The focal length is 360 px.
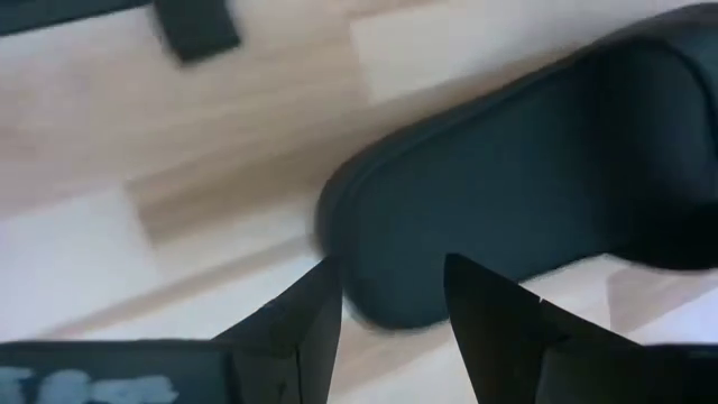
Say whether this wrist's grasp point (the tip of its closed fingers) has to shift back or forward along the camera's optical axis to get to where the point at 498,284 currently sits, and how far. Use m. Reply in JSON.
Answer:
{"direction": "back", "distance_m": 0.027}

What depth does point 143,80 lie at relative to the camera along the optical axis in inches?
5.00

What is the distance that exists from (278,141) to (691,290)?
28.1 centimetres

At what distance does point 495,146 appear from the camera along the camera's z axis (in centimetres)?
14.9

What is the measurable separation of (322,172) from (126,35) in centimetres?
8.3

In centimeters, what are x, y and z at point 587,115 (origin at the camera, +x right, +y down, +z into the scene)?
(9.7, -3.8, 15.5)

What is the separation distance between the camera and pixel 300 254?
6.24 inches

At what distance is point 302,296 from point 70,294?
0.383ft

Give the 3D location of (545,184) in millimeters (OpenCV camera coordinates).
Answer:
(80, -8, 158)

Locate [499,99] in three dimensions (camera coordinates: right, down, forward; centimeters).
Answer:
(5.6, -4.2, 14.6)

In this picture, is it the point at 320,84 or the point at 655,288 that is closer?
the point at 320,84

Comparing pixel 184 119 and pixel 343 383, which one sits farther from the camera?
pixel 343 383

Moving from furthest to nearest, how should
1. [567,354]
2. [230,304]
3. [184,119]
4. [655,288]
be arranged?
[655,288] > [230,304] > [184,119] > [567,354]

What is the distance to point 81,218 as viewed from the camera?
13.2 centimetres

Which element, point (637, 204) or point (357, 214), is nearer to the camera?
point (357, 214)

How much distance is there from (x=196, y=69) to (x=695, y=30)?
17.9 centimetres

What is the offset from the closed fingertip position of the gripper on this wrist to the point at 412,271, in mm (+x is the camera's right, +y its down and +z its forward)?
(10, 9, 38)

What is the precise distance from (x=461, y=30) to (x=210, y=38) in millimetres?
102

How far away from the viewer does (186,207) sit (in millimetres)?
141

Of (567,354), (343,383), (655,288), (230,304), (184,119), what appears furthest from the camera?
(655,288)

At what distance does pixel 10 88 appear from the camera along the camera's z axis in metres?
0.118

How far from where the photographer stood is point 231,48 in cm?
13.1

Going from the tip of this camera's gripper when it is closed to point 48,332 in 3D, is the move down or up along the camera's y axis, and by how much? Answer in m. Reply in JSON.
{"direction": "down", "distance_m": 0.031}

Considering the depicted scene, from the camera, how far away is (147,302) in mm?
145

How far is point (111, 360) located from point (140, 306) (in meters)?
0.129

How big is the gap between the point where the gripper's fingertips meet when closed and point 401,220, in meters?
0.035

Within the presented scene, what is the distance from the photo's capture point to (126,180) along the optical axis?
133mm
